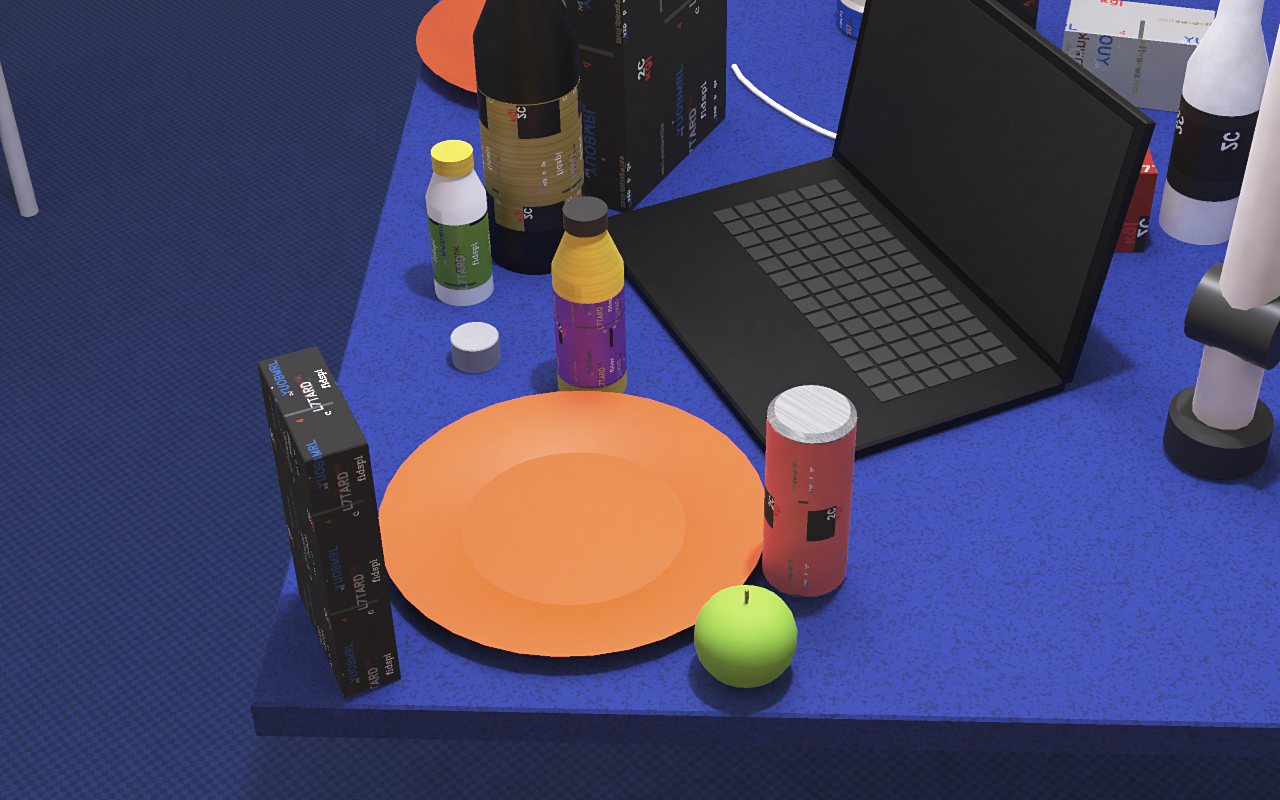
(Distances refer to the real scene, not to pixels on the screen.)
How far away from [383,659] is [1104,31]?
865mm

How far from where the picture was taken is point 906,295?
1.42 meters

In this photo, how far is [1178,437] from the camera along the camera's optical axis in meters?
1.27

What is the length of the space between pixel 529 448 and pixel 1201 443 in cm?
44.6

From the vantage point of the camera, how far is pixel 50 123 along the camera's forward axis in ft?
10.64

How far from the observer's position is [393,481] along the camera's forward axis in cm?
126.1

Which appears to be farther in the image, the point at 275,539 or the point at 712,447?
the point at 275,539

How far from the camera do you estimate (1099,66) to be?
1629 mm

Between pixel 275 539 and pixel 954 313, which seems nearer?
pixel 954 313

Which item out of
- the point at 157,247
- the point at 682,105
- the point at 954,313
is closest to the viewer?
the point at 954,313

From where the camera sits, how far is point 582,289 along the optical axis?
4.198 ft

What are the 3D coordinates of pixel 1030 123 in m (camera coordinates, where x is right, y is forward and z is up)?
(0.272, 1.328, 0.192)

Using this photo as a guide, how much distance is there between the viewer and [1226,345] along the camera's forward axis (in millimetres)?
1212

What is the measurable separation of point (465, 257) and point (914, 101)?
0.36m

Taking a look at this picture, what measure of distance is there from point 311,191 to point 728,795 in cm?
138.2

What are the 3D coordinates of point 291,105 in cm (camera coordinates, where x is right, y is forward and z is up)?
(-59.8, 327.6, 50.5)

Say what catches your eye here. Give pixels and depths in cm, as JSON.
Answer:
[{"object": "bottle", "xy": [589, 302], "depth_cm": 128.6}]

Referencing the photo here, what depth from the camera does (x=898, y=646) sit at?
3.800 feet
